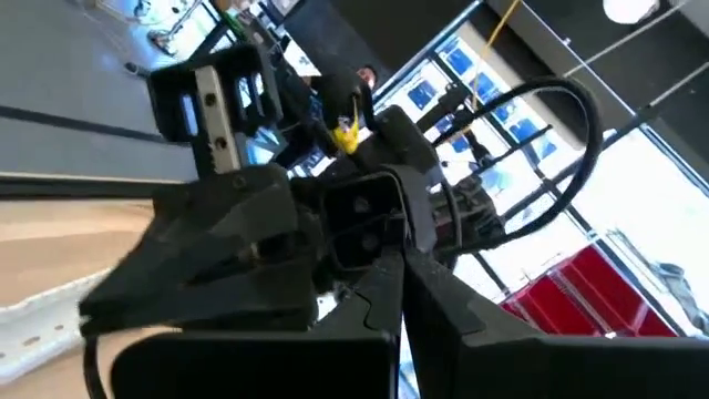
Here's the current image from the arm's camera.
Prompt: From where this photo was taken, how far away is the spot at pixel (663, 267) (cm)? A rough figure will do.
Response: About 244 cm

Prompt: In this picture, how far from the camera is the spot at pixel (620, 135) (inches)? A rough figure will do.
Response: About 107 in

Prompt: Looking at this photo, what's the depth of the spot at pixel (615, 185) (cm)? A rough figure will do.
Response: About 279 cm

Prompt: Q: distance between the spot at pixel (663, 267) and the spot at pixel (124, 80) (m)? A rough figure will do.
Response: About 3.86 m

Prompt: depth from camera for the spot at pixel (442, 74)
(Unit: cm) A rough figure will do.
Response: About 326 cm

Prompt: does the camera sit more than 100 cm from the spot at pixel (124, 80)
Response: Yes

